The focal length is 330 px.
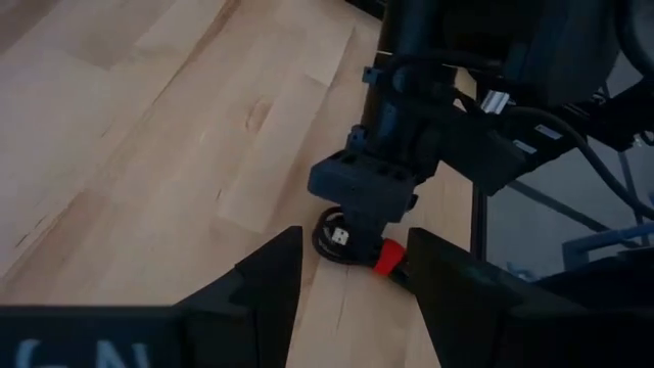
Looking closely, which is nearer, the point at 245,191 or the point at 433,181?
the point at 245,191

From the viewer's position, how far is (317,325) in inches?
10.22

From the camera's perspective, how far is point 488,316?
62 mm

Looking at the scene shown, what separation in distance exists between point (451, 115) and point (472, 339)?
17.3cm

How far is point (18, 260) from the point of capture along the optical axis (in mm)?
210

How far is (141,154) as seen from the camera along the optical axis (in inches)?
10.46

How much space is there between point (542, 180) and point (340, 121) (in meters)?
1.97

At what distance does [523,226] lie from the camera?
5.503 ft

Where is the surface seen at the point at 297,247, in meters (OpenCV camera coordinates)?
(-0.009, 0.017, 0.092)

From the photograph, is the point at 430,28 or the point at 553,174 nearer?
the point at 430,28

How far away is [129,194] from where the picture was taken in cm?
25.0

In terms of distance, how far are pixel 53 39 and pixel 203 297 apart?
1.111ft

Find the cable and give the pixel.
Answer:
(337, 234)

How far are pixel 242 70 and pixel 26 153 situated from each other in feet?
0.63

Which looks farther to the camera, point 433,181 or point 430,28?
point 433,181

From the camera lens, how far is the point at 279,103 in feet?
1.11

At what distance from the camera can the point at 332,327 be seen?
263 mm

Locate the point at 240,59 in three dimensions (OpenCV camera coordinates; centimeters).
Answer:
(-9.3, -13.3, 34.4)
